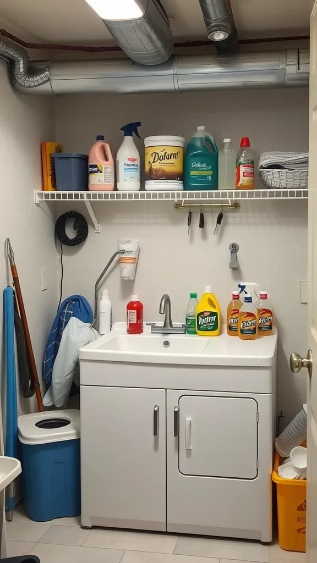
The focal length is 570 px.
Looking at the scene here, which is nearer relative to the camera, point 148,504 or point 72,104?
point 148,504

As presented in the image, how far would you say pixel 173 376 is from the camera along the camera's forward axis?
2492 millimetres

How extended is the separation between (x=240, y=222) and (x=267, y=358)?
84cm

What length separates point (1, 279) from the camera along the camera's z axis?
261cm

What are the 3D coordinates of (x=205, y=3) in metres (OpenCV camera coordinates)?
(0.17, -1.01, 2.08)

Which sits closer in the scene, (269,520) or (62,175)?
(269,520)

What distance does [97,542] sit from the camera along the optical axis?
251 cm

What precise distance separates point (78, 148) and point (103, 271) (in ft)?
2.23

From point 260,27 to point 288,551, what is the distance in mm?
2300

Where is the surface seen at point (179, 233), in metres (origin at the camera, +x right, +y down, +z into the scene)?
(0.11, -0.25, 3.02)

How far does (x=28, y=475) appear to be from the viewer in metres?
2.66

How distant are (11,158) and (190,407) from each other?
54.9 inches

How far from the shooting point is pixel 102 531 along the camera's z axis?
8.55 ft

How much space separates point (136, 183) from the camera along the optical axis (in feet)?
9.31

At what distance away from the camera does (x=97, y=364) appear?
8.36 ft

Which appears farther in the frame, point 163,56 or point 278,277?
point 278,277

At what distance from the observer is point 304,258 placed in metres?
2.90

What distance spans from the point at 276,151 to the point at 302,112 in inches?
9.7

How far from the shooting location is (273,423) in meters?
2.61

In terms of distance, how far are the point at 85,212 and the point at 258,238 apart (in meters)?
0.94

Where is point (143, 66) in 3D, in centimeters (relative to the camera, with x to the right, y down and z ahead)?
(-7, -98, 260)
